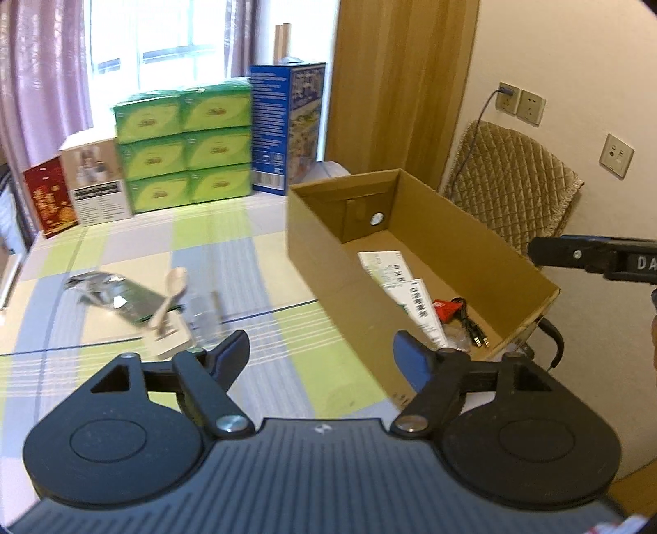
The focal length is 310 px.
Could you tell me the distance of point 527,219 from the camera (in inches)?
27.78

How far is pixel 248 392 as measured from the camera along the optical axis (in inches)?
12.64

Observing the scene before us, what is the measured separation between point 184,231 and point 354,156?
1.759 feet

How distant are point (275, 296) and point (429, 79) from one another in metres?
0.797

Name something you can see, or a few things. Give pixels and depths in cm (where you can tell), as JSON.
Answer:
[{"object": "table", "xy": [246, 262], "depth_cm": 49.0}, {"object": "black cable", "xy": [472, 324]}, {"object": "wooden spoon", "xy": [170, 293], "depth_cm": 41.7}]

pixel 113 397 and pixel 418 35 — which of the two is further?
pixel 418 35

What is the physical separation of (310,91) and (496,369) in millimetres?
672

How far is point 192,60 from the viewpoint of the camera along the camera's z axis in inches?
51.09

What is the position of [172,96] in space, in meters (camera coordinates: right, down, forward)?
(-0.267, -0.292, 0.441)

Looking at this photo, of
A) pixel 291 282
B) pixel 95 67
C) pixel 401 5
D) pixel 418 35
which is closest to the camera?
pixel 291 282

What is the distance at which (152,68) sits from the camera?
4.019ft

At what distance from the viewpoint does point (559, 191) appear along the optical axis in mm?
596

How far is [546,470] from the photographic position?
0.036 m

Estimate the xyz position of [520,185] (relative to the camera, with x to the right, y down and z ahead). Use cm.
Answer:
(55.4, -21.4, 71.2)

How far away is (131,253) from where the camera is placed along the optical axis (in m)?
0.477

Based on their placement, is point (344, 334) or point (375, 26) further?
point (375, 26)

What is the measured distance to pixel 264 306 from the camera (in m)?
0.423

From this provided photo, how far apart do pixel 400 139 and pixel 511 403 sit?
37.06 inches
